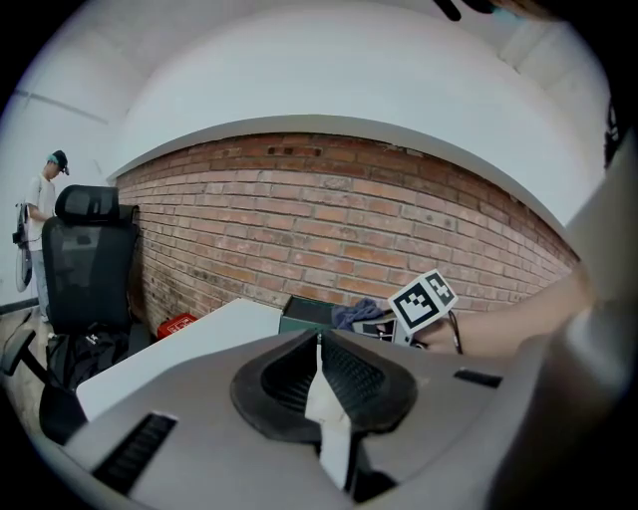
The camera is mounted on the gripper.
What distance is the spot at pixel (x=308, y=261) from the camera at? I'd estimate 54.9 centimeters.
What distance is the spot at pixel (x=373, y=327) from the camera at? I'd estimate 25.7 centimeters.
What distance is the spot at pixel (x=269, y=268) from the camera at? I'd estimate 57.3 centimeters.
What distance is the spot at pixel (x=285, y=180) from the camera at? I'd estimate 53.8 centimeters.
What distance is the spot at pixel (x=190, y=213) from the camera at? I'd estimate 61.8 centimeters.
